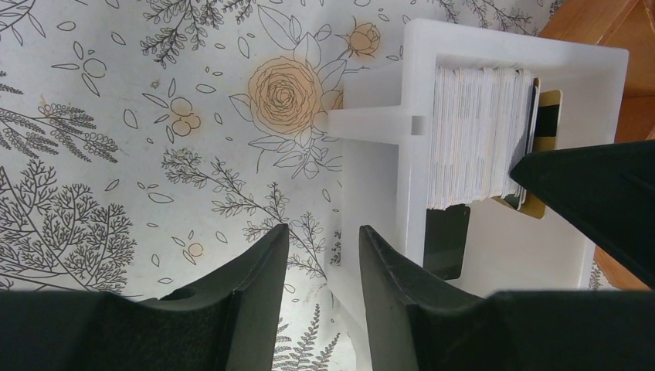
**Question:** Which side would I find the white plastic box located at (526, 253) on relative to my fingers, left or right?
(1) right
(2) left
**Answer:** 1

